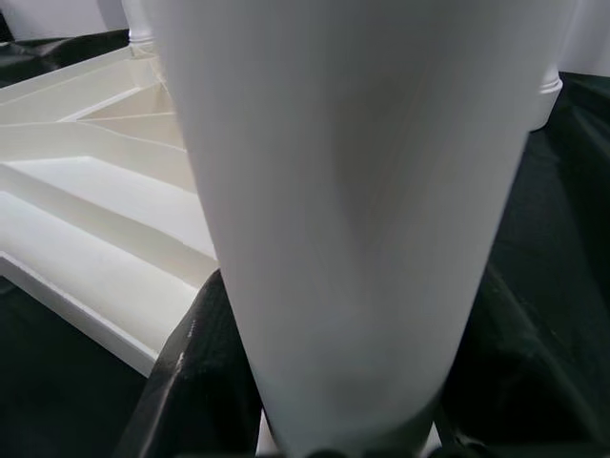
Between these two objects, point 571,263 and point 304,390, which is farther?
point 571,263

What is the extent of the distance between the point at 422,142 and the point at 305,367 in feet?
0.115

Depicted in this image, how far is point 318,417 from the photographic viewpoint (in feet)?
0.197

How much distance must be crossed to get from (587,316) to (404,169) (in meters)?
0.194

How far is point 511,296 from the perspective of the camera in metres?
0.062

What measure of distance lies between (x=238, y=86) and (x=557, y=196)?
28.5cm

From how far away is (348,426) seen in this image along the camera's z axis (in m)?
0.060

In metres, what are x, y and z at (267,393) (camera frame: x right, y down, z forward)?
(-0.006, 0.028, 0.063)

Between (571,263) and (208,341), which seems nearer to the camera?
(208,341)

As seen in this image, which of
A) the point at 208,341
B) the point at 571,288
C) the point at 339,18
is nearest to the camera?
the point at 339,18

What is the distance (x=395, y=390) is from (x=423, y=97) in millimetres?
41

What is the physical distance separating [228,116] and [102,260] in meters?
0.193

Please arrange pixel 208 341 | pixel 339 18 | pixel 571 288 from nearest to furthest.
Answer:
pixel 339 18, pixel 208 341, pixel 571 288

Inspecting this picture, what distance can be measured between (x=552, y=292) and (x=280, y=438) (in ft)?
0.599

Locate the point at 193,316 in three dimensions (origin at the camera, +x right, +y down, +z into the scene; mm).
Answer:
(-19, 15, 64)

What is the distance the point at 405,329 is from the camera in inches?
2.08

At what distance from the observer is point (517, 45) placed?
42 mm

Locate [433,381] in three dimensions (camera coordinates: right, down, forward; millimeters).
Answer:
(20, 24, 59)

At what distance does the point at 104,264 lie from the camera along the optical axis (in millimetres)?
208

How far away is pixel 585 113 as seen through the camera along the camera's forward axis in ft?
1.217

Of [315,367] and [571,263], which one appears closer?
[315,367]

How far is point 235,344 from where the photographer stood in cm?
6.0

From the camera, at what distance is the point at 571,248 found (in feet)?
0.730
